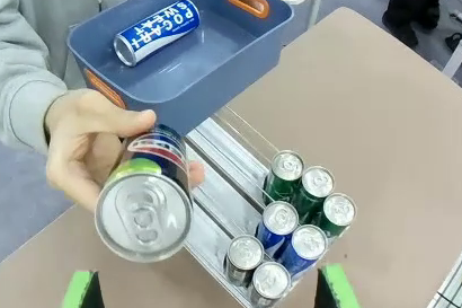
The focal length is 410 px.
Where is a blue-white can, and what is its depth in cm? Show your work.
Location: (158, 31)
Opposite edges: (148, 17), (165, 45)
Apparent size = sqrt((165 - 148)^2 + (45 - 17)^2) = 33 px
True size: about 4.9 cm
Distance from the camera = focal length * true size / apparent size = 410 * 4.9 / 33 = 60.9 cm
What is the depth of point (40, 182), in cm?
170.7
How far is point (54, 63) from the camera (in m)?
0.625
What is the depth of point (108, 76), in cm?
57.1
